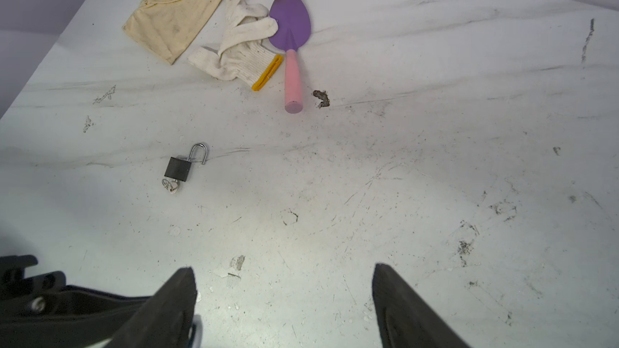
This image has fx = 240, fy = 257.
> In the wrist camera image, does the black padlock seen at (180, 170) need to be moved right or left to be at the purple trowel seen at (291, 27)?
right
> For moving the black padlock seen at (180, 170) to the purple trowel seen at (291, 27), state the direction in the image: up or down.
up
